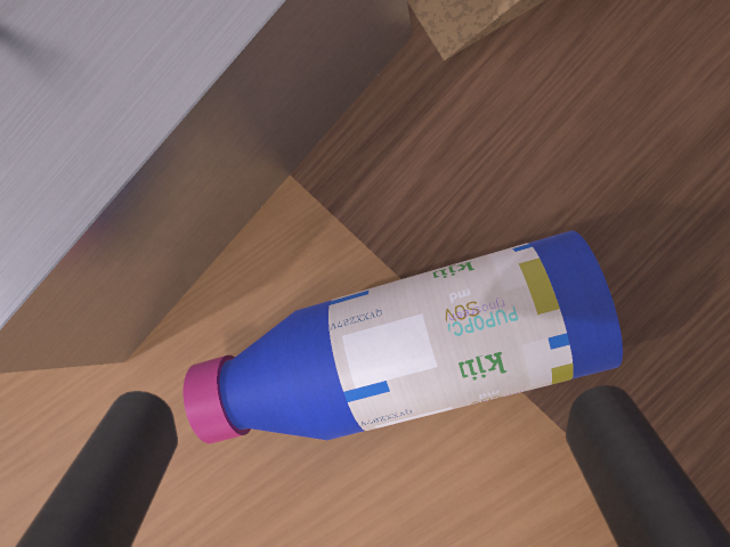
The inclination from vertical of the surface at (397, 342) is 84 degrees.
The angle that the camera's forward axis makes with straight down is 12 degrees.
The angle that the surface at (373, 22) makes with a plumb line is 0 degrees.
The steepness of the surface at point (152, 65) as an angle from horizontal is 0 degrees.
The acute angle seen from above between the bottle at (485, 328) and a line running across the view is 15 degrees.
